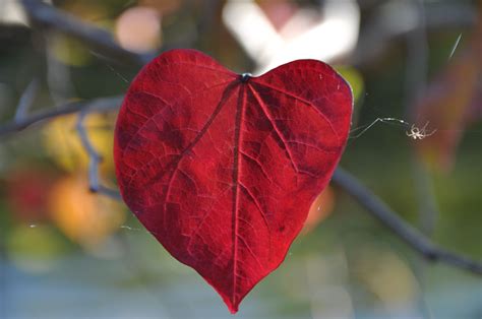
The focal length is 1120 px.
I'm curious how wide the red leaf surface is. 7.4 centimetres
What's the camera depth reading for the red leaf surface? 35.7 centimetres
